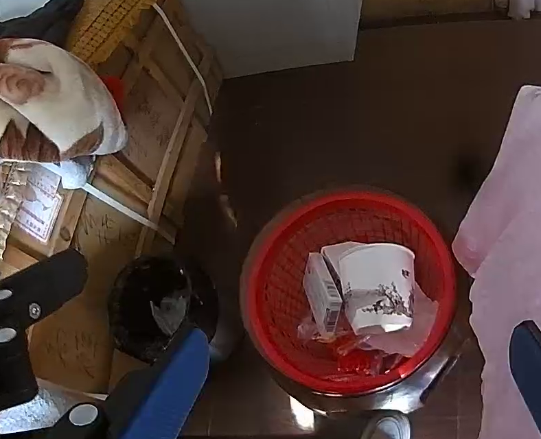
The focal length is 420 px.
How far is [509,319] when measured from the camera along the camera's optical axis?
21.5cm

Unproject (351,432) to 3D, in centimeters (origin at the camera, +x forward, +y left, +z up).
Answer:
(85.3, -16.1, -47.9)

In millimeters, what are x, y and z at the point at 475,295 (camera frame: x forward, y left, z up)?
(299, -158, -61)

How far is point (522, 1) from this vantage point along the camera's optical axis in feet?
4.096

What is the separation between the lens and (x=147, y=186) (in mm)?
1120

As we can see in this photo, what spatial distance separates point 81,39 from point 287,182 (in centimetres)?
69.5

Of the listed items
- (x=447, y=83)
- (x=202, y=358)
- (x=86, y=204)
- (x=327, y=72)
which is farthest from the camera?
(x=327, y=72)

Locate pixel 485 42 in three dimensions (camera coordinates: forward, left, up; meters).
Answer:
(1.227, -0.711, 0.620)

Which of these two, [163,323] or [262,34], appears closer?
[163,323]

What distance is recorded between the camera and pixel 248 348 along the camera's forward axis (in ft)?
3.417

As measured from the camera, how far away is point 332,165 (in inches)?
46.94

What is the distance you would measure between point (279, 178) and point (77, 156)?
627 millimetres

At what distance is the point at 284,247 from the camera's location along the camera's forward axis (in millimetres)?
475

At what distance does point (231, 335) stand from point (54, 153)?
0.575 meters

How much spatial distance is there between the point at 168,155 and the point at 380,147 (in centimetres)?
61.2

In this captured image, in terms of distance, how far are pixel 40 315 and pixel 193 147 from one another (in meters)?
1.244

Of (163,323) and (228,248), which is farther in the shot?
(228,248)

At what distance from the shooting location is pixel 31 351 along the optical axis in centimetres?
75.0

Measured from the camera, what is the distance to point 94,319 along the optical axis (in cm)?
93.1

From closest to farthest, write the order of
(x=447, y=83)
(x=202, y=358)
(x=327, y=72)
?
(x=202, y=358)
(x=447, y=83)
(x=327, y=72)

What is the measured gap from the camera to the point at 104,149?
0.840 m

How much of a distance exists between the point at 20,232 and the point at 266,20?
942 millimetres
